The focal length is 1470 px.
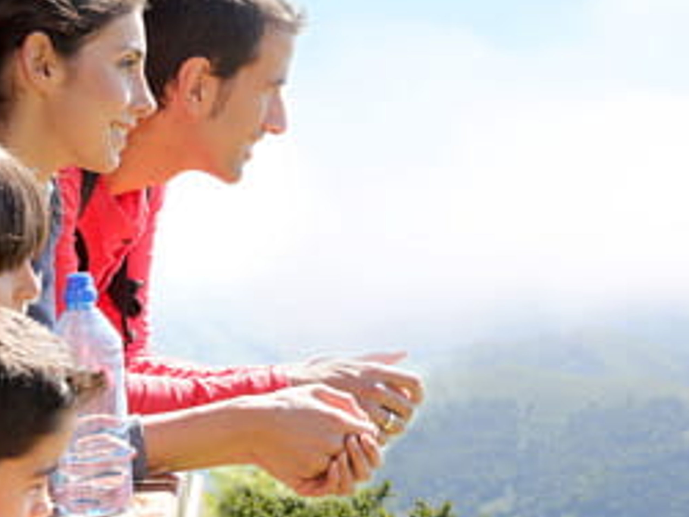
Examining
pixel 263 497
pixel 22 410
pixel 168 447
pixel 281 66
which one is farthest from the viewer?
pixel 263 497

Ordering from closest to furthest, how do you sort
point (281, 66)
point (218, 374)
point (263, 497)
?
point (218, 374), point (281, 66), point (263, 497)

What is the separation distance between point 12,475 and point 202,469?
1073 millimetres

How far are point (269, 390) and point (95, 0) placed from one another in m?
0.99

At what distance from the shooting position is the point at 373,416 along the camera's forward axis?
3.39m

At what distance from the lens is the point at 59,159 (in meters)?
3.10

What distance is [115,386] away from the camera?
3.03m

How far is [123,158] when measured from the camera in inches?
158

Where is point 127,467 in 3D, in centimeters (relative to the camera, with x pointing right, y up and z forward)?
(-42, -40, 282)

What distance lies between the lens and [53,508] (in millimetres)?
2711

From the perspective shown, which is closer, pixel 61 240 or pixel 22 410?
pixel 22 410

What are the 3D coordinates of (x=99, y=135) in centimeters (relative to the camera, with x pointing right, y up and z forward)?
(-53, 26, 315)

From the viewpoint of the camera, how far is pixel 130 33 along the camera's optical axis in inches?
127

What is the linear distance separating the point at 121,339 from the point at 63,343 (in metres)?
1.57

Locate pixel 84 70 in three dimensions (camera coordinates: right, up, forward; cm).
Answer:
(-55, 40, 311)

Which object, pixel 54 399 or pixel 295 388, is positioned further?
pixel 295 388

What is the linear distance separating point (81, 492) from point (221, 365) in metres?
0.98

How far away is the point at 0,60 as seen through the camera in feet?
9.71

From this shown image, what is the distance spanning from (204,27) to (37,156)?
1.13 metres

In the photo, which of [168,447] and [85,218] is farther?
[85,218]

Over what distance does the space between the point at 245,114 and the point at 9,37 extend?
1281 mm

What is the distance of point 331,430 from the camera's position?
9.82 ft

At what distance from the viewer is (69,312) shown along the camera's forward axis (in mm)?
2949
